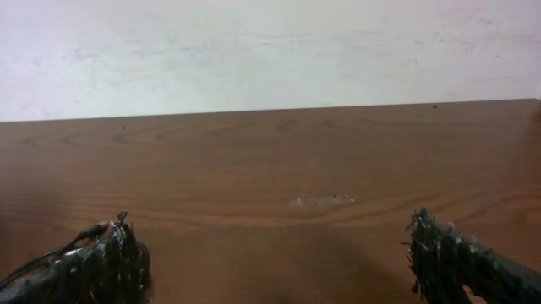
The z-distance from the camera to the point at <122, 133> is 559 millimeters.
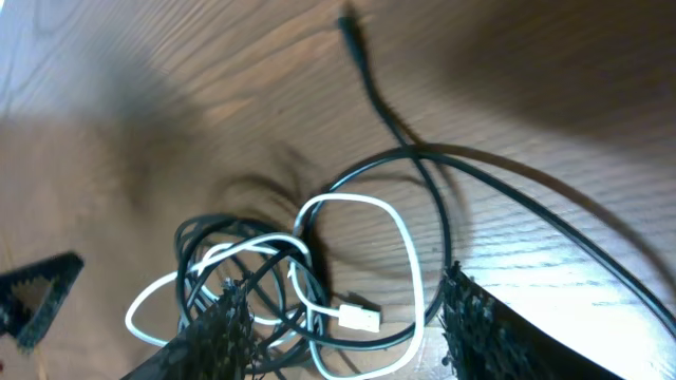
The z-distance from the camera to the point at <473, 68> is 160 millimeters.
